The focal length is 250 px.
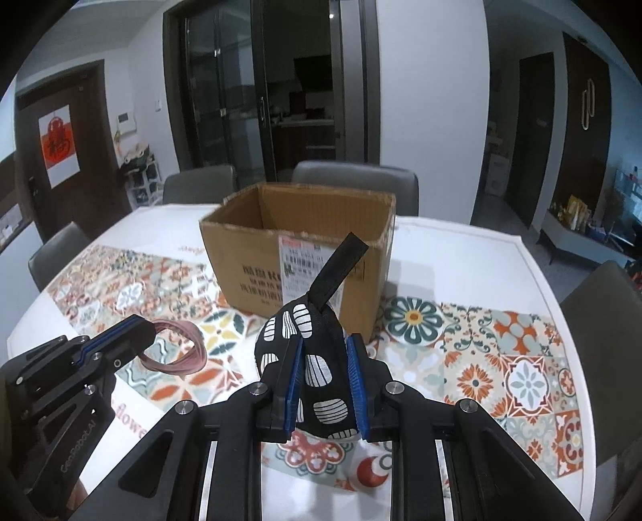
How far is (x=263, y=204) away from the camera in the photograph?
39.9cm

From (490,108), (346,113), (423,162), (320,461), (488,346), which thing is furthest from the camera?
(490,108)

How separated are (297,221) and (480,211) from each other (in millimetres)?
2706

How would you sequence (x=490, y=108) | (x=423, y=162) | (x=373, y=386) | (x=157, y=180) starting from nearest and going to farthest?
(x=373, y=386) < (x=423, y=162) < (x=157, y=180) < (x=490, y=108)

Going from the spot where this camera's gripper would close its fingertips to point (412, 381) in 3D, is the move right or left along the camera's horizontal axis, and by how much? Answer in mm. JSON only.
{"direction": "right", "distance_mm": 104}

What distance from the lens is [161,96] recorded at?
48.22 inches

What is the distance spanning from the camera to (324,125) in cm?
281.7

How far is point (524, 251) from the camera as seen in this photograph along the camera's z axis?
1.509 feet

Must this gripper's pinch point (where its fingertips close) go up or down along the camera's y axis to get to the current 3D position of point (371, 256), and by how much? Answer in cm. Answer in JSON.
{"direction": "up", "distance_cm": 5.4}

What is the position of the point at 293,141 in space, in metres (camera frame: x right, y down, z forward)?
(-0.440, -1.887, 3.077)

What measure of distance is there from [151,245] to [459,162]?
1432 millimetres

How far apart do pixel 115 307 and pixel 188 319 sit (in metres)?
0.217

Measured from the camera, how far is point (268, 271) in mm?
280

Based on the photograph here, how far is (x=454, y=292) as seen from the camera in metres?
0.375

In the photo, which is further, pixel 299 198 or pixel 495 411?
pixel 299 198

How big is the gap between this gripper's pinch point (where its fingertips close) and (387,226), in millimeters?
160

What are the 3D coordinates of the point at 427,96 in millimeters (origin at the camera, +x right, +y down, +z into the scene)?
(526, -917, 933)

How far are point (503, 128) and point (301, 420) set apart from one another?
3812mm

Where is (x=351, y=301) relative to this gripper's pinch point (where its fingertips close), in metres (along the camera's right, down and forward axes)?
(0.027, -0.009, 0.134)

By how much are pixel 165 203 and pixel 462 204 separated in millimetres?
1510

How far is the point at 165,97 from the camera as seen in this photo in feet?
4.022

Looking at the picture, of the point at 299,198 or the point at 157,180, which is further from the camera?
the point at 157,180

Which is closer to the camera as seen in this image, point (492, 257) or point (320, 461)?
point (320, 461)

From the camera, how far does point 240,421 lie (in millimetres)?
59

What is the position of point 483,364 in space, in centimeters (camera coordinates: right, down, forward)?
(21.2, 11.8, 26.7)

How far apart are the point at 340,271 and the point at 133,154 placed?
2.382 metres

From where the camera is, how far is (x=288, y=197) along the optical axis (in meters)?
0.374
